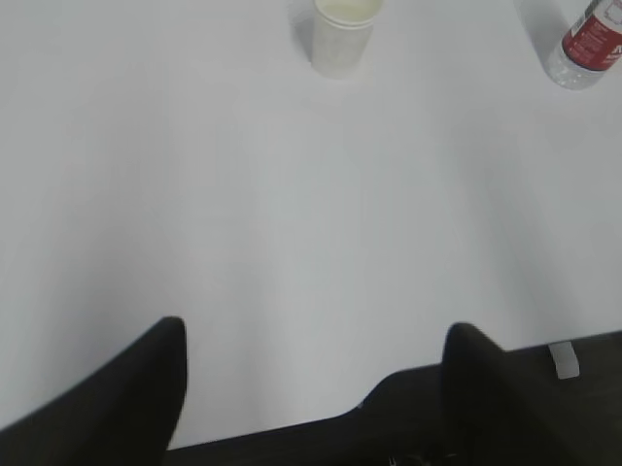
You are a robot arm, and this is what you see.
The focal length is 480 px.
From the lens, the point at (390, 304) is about 41 cm away.
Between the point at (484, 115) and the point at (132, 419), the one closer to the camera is the point at (132, 419).
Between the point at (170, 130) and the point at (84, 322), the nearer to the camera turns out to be the point at (84, 322).
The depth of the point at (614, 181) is 50 cm.
